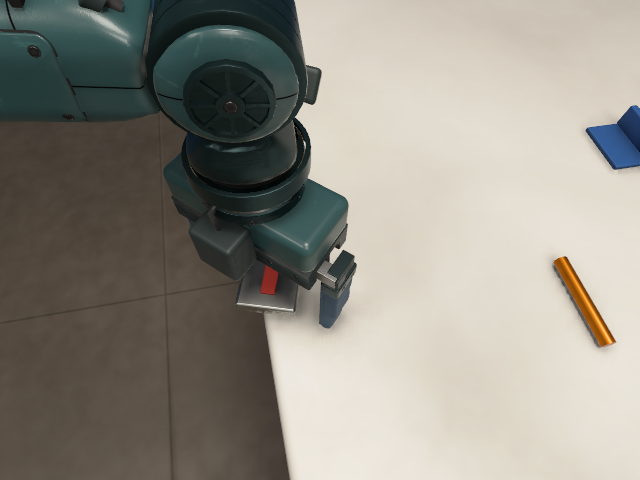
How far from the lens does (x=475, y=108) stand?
491mm

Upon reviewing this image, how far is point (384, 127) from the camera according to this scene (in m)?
0.468

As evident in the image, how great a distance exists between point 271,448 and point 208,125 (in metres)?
0.950

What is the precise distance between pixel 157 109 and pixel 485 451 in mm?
306

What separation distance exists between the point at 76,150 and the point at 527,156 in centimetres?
138.9

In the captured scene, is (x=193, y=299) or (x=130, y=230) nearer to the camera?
(x=193, y=299)

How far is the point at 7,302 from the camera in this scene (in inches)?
43.56

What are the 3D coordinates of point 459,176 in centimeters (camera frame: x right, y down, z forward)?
(14.4, -6.5, 43.7)

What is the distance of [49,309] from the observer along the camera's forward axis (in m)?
1.102

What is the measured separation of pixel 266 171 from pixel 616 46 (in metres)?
0.603

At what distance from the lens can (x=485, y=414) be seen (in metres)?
0.318

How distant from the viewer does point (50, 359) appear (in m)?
1.038

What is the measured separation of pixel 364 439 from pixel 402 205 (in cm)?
21.4

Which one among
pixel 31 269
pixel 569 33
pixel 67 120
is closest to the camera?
pixel 67 120

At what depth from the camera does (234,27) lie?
145 mm

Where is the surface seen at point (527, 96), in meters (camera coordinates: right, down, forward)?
(0.248, -0.172, 0.507)

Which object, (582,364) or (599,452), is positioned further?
(582,364)

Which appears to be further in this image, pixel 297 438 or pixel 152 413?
pixel 152 413

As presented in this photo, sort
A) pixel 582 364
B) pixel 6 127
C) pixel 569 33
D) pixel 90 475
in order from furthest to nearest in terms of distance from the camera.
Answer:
pixel 6 127 > pixel 90 475 > pixel 569 33 > pixel 582 364

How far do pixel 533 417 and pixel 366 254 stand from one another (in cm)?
18.1

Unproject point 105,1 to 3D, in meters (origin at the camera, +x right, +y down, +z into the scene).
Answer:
(-0.073, -0.081, 0.144)

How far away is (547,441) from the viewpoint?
12.21 inches

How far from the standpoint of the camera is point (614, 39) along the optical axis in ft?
1.893
